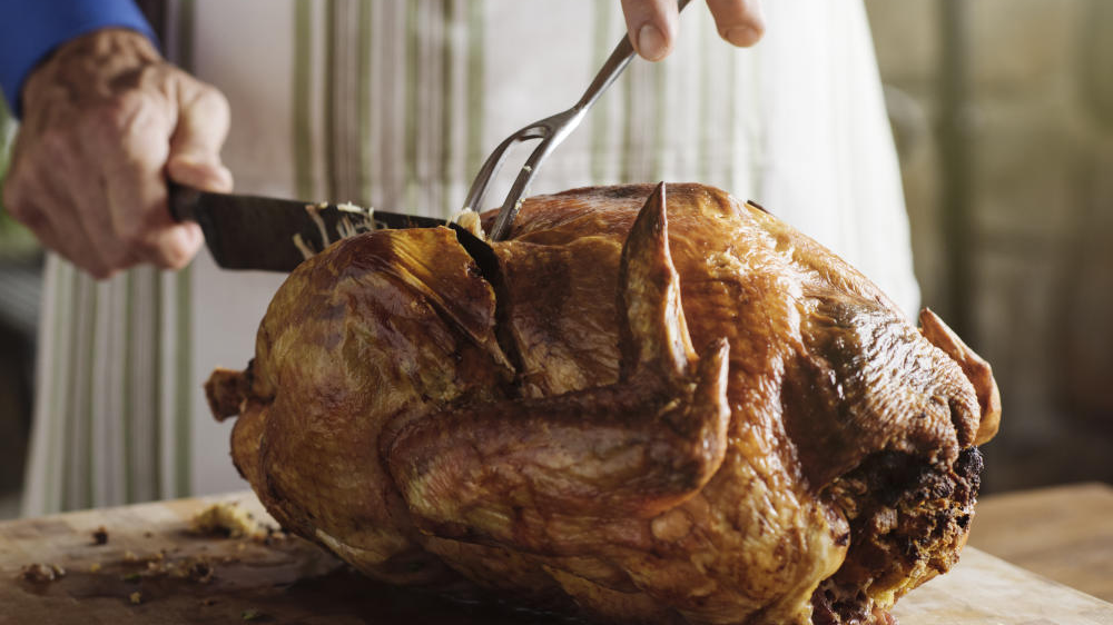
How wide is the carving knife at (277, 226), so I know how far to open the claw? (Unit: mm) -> Approx. 40 mm
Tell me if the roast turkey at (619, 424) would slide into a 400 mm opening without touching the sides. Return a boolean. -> True
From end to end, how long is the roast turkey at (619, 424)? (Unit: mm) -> Approx. 362 mm
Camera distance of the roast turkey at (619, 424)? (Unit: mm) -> Approx. 961 mm
